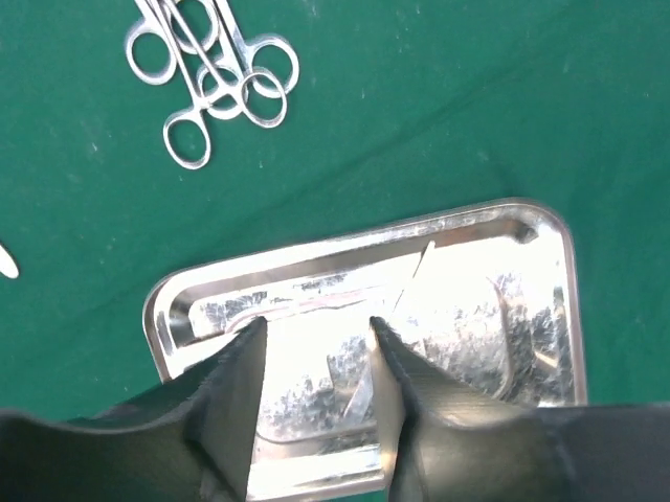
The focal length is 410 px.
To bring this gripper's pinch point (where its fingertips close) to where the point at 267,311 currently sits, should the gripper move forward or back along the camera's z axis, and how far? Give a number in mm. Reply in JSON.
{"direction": "forward", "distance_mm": 94}

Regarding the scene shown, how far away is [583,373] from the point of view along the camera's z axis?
0.809 ft

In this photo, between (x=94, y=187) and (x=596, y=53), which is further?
(x=94, y=187)

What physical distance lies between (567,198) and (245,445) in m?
0.21

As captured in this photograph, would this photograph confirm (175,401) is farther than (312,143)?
No

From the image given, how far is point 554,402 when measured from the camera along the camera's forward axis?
25.1 centimetres

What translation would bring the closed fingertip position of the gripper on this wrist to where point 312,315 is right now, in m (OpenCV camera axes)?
(-0.009, 0.012, 0.094)

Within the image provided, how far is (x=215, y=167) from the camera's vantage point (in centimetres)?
22.3

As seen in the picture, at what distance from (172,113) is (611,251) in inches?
10.05

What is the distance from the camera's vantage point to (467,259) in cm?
23.2

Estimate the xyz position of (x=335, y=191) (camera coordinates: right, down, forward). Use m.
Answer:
(-0.003, -0.034, 0.224)

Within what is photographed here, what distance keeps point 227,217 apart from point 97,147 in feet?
0.26

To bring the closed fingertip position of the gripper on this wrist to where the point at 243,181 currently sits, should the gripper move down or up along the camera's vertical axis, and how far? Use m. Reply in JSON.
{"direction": "up", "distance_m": 0.065}

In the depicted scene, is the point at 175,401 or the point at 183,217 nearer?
the point at 175,401

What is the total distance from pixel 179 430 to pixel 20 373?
10.47 inches

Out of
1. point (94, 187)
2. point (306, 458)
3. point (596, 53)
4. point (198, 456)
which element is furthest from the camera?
point (306, 458)

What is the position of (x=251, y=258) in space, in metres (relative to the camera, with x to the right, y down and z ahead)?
(-0.051, 0.003, 0.234)

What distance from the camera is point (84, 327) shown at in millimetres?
246

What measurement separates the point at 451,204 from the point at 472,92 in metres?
0.06

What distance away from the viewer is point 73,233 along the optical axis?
233 mm

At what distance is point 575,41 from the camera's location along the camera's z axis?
0.20 m

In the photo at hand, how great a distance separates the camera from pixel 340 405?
25.6 centimetres

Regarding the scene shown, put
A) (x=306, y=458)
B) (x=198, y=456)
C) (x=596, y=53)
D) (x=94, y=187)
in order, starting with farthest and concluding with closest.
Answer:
(x=306, y=458) > (x=94, y=187) > (x=596, y=53) > (x=198, y=456)

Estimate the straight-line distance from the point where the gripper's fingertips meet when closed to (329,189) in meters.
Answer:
0.10

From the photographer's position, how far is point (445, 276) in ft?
0.77

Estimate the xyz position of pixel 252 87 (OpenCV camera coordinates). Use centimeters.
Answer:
(-4.7, -8.8, 21.3)

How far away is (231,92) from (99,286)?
0.14m
